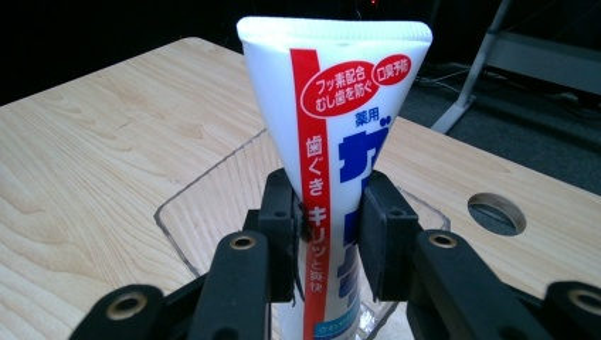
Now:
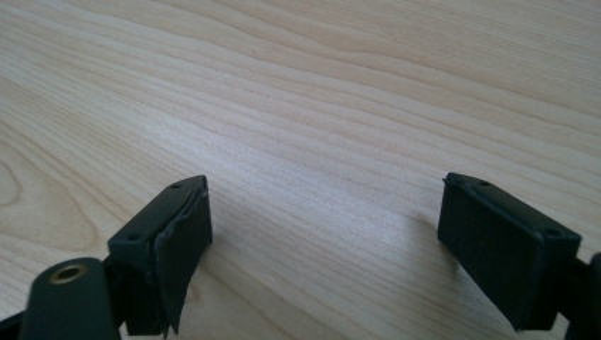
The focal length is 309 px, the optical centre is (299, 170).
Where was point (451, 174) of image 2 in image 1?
on the gripper
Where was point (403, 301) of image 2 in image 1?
out of view
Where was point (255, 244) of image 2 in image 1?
out of view
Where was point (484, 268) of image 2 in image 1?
on the gripper
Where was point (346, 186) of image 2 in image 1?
out of view
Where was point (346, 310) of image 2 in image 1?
out of view
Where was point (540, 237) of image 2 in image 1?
on the gripper
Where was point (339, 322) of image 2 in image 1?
out of view
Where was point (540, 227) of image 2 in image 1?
on the gripper
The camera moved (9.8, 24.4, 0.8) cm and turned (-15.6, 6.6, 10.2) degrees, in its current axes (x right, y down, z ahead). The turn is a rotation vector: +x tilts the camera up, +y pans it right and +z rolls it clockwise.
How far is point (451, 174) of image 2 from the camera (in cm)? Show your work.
Same point in image 1: it moves with the camera, so can't triangulate
Estimated depth ≈ 9.0 cm
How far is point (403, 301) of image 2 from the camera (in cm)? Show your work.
Same point in image 1: out of view, so can't triangulate
Estimated depth ≈ 9.7 cm
